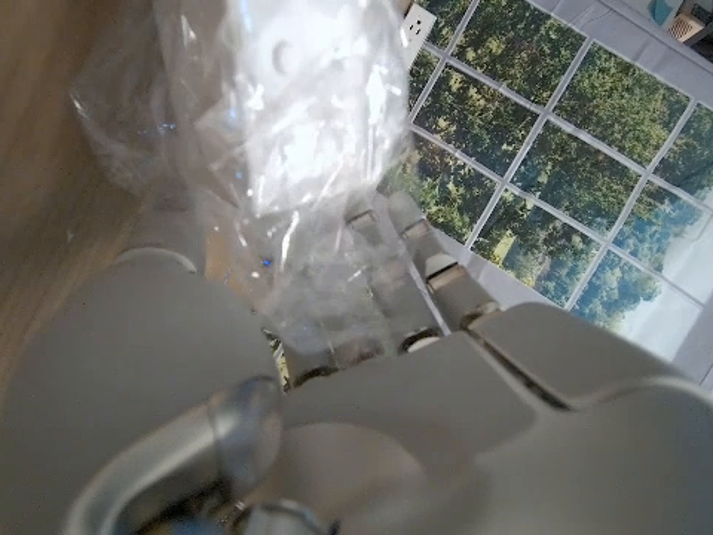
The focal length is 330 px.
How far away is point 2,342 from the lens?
0.102 m

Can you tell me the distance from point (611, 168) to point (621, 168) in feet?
0.055

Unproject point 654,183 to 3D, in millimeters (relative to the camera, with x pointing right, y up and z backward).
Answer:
(511, 132, -631)

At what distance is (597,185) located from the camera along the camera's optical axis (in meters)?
0.631

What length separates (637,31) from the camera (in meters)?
0.621

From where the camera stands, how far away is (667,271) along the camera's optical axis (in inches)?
25.00

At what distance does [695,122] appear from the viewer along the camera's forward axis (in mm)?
628

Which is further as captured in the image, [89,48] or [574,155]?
[574,155]

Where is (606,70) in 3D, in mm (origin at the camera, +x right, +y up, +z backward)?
(426, 310, -623)

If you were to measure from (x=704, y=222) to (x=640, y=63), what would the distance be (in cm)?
27.4

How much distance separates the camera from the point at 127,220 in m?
0.135

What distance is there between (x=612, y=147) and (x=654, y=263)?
0.200 m

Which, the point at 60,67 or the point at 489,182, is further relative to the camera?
the point at 489,182

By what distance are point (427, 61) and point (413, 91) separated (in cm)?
5.2

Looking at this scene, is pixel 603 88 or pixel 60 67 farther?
pixel 603 88

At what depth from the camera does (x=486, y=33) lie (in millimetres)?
621

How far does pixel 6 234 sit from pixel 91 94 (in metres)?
0.045

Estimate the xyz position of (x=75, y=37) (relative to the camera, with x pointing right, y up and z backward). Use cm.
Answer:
(-7.3, 5.5, -8.0)

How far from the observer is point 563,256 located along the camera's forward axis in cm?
62.7

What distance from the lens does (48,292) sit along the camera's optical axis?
0.366 feet

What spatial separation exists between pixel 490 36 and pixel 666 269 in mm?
486
